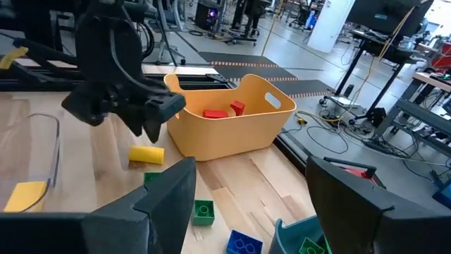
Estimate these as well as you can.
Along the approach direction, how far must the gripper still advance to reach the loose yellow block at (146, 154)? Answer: 0.272 m
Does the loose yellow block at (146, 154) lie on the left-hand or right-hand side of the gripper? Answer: Left
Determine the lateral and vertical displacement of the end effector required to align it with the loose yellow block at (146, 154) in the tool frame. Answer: Left: 0.158 m and down: 0.134 m
